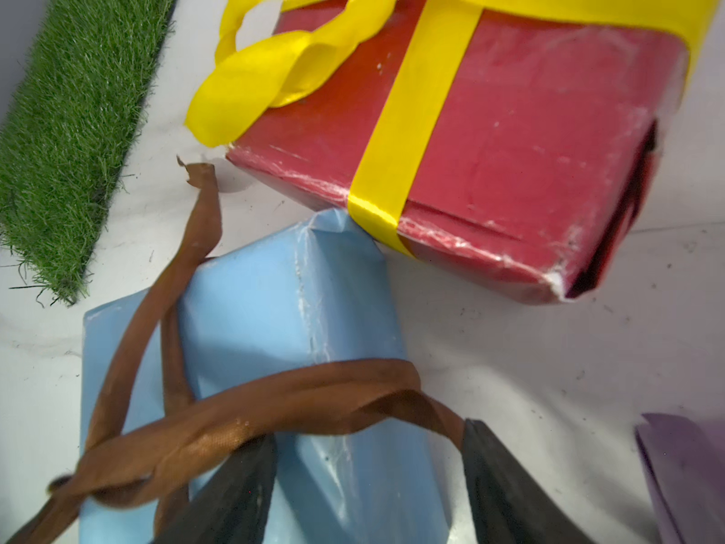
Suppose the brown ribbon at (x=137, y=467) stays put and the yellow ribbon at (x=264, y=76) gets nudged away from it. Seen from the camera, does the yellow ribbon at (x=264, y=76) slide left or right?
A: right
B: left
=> A
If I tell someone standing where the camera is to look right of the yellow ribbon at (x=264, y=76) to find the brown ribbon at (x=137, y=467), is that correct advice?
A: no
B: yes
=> A
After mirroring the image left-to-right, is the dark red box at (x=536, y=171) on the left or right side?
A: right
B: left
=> B
